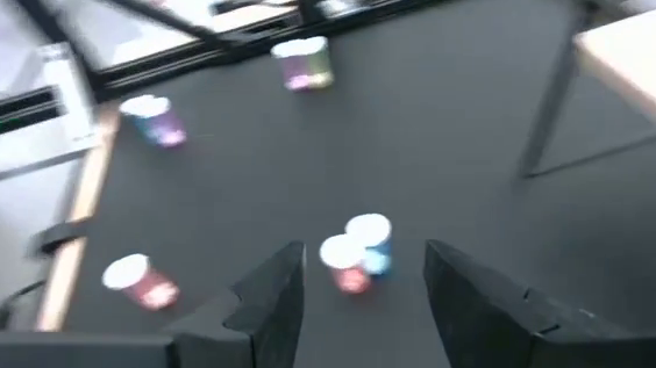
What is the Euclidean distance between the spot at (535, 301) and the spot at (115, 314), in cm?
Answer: 39.5 cm.
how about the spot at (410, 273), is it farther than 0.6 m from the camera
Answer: No.
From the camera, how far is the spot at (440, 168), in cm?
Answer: 39.2 cm.
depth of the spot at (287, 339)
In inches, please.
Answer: 3.2 in.
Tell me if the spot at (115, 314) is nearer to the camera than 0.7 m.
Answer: Yes.
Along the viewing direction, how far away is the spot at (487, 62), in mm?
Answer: 482 mm.
